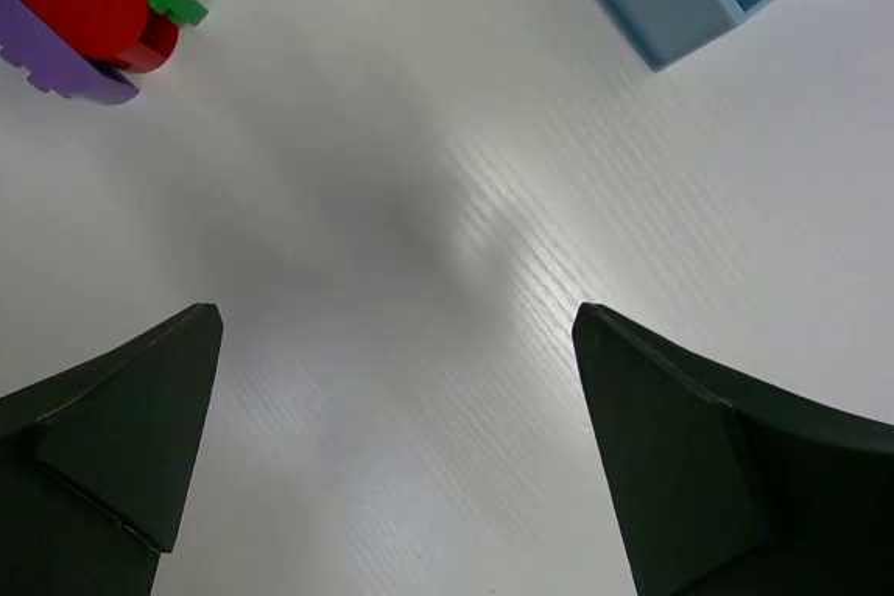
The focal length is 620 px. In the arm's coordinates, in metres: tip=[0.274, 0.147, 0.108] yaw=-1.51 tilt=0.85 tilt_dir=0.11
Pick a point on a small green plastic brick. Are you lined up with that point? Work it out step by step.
Small green plastic brick: at (172, 0)
Spot straight below the gripper: (414, 276)
Gap right in the image ≈ -0.097 m
Gap up in the image ≈ 0.114 m
Image right, in the arm's axes = (cos(yaw), sin(yaw)) = (cos(-1.51), sin(-1.51)) = (0.061, -0.998)
Image up, in the arm's axes = (-sin(yaw), cos(yaw)) = (0.998, 0.061)
Move = gap right × image right + gap up × image up = -0.097 × (0.061, -0.998) + 0.114 × (0.998, 0.061) = (0.108, 0.104) m
New position = tip + move = (0.274, 0.147) + (0.108, 0.104) = (0.382, 0.251) m
Distance to move = √(0.108² + 0.104²) = 0.150 m
Lined up (within 0.02 m)? 0.150 ≥ 0.02, so no
